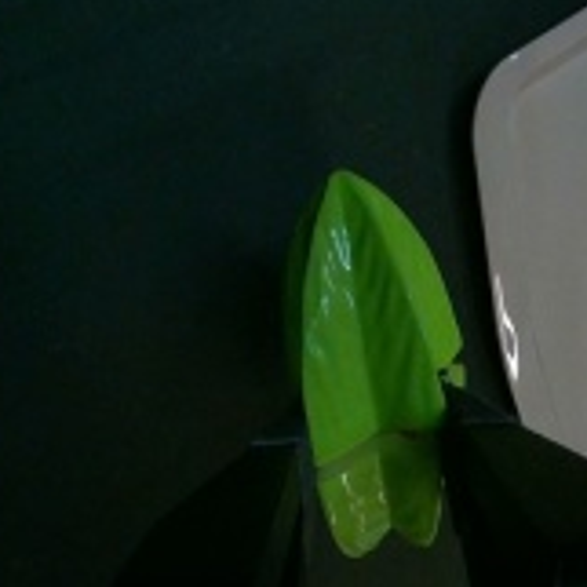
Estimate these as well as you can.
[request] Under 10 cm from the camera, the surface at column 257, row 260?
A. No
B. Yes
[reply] A. No
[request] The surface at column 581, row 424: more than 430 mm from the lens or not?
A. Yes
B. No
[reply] B. No
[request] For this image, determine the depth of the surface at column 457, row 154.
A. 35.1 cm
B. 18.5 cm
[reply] B. 18.5 cm
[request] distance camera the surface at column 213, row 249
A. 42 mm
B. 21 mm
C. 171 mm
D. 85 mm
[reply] C. 171 mm
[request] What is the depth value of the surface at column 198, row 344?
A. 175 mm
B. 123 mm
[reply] A. 175 mm
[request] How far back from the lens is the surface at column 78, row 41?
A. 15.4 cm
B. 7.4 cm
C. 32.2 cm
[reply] A. 15.4 cm
